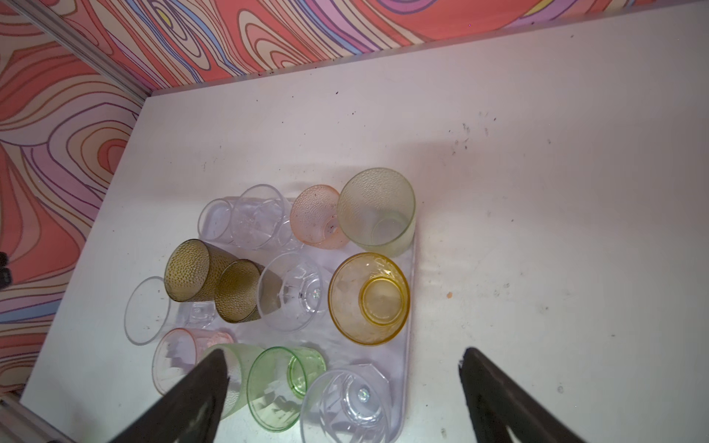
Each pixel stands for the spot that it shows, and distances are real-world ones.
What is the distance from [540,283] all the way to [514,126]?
7.75 inches

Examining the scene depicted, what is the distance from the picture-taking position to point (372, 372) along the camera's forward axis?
0.304 m

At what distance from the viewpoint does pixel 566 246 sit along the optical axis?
280 mm

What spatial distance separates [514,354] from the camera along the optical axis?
26.7 cm

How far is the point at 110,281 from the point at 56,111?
403 millimetres

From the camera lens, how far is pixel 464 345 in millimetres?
283

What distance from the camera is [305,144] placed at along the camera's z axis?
0.451 meters

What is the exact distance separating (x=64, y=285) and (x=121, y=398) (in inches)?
14.50

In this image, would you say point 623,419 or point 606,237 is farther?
point 606,237

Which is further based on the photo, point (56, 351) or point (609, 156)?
point (56, 351)

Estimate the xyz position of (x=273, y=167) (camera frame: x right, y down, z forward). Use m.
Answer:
(-0.124, -0.093, 0.461)

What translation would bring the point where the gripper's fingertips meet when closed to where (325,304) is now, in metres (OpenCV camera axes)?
(-0.020, 0.058, 0.251)

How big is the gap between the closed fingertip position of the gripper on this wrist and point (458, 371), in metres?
0.252

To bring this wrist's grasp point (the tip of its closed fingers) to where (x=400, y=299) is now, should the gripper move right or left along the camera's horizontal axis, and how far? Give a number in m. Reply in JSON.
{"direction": "right", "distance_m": 0.078}

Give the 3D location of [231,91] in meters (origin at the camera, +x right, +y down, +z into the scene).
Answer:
(-0.250, -0.278, 0.571)

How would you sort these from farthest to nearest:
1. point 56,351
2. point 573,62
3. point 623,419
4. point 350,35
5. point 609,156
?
point 56,351 > point 350,35 > point 573,62 > point 609,156 > point 623,419

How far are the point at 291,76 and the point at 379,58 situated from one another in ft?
0.604

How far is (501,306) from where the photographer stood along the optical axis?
0.283 m

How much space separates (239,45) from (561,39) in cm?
57.5

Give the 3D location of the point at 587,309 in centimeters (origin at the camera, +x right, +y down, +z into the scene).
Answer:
(25.8, 8.7, 25.8)

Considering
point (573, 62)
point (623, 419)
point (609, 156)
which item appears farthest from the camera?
point (573, 62)

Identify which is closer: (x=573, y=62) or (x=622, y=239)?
(x=622, y=239)

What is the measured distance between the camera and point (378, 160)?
392 mm

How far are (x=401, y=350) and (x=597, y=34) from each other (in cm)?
47.8

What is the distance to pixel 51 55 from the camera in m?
0.564

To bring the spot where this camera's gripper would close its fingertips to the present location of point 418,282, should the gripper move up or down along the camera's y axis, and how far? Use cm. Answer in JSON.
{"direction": "down", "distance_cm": 2.4}

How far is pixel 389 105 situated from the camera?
1.367 feet
